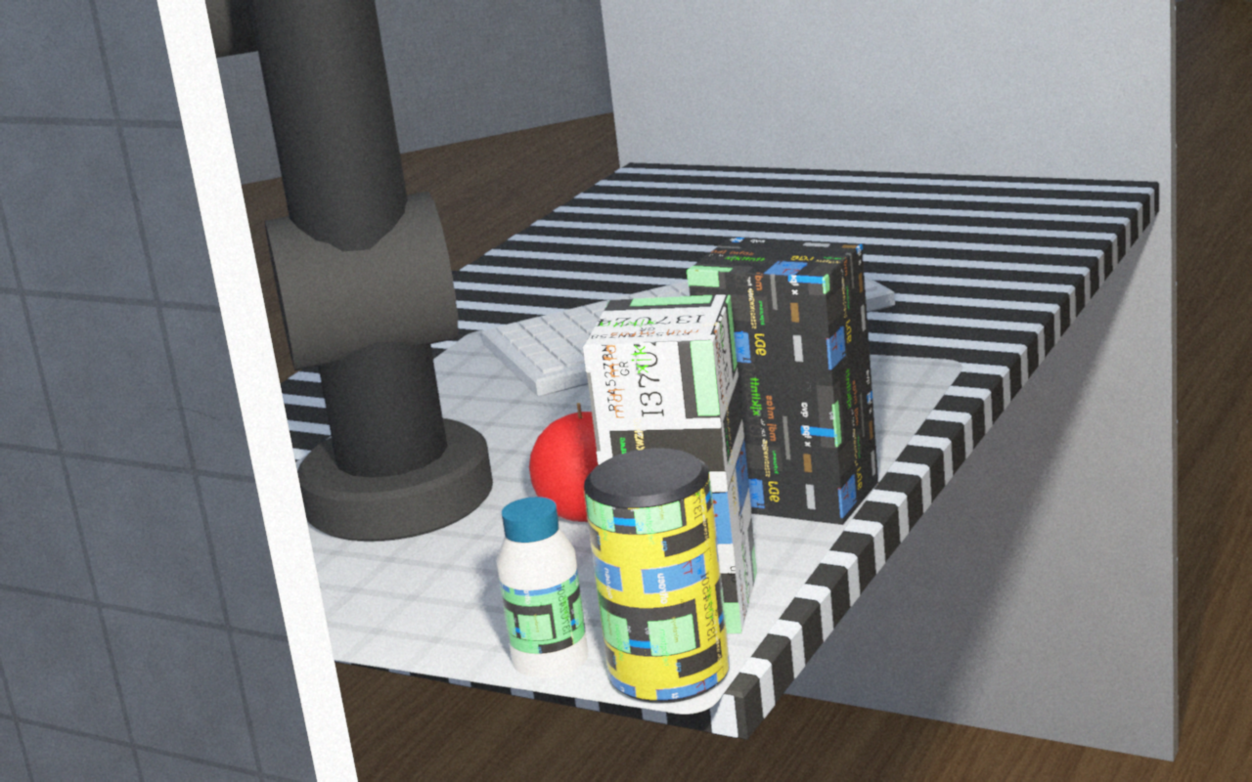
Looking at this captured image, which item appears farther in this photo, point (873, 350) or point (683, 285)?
point (683, 285)

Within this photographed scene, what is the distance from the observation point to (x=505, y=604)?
1.055 metres

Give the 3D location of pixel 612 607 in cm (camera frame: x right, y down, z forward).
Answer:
(-0.7, 11.3, 100.7)

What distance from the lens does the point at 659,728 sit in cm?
213.6

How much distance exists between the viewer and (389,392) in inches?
48.26

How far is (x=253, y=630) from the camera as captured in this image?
0.662 metres

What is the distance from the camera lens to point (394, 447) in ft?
4.065

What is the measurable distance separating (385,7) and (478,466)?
10.947 ft

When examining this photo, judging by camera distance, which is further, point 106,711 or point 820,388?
point 820,388

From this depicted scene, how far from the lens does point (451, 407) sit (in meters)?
1.435

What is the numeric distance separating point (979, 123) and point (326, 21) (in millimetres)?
833

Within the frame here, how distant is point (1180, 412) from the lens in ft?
9.007

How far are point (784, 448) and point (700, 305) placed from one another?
0.156m

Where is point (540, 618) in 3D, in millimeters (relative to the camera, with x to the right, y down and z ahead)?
(-46, 123, 1045)

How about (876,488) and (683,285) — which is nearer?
(876,488)

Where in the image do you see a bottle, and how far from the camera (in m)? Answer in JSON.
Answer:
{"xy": [540, 590], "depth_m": 1.039}

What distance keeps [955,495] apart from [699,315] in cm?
97.7

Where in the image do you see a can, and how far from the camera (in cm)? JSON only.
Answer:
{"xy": [657, 574], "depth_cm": 98.7}

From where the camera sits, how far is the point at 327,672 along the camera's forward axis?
0.676 meters
